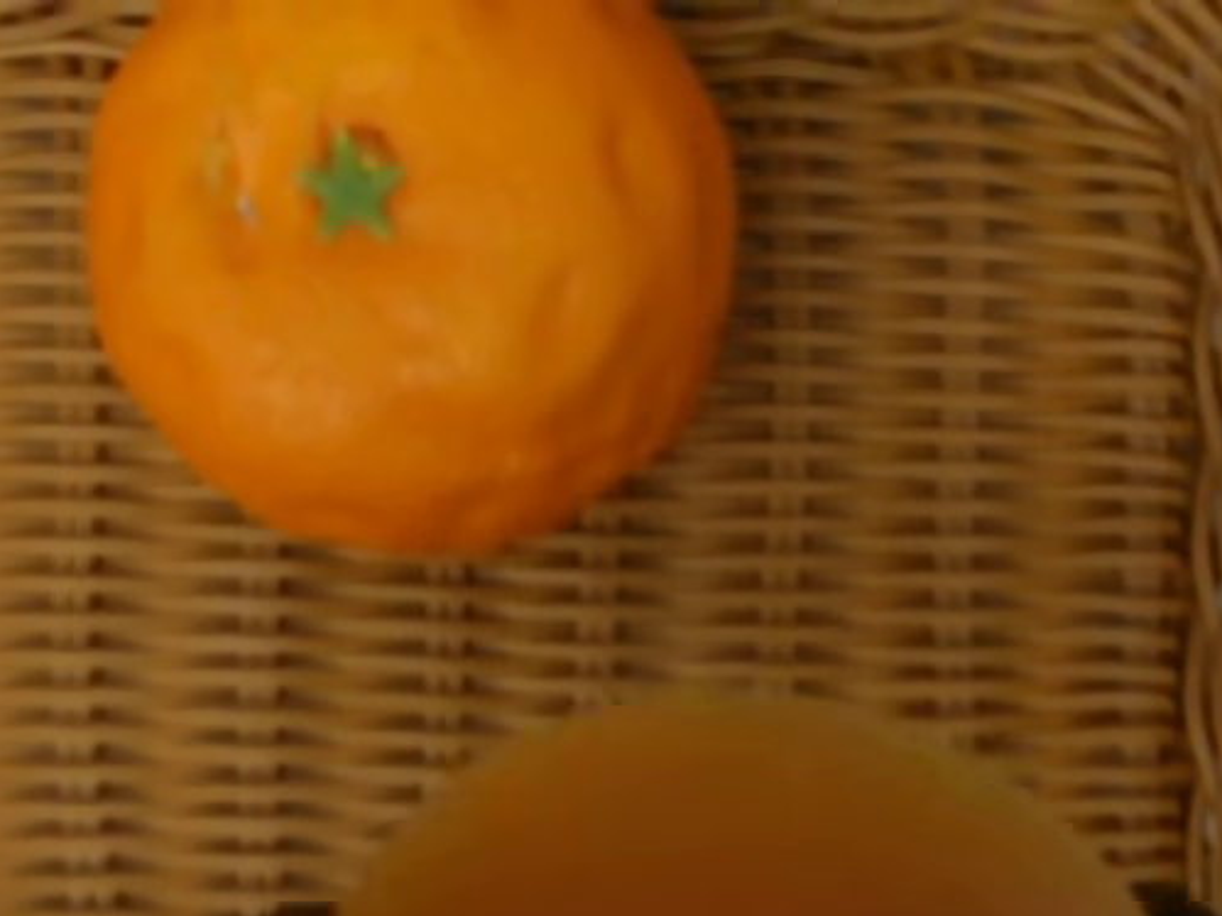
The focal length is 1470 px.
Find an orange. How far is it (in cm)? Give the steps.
Pixel: (415, 260)
Opposite edges: (91, 276), (730, 276)
Apparent size = 730 - 91 = 639 px
Actual size ≈ 7.0 cm
Depth = focal length · actual size / apparent size = 1470 · 7.0 / 639 = 16.1 cm
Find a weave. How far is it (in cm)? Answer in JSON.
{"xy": [948, 488], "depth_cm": 21.2}
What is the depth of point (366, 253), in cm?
15.6
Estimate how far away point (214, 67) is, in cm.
15.3
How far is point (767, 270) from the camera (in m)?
0.212
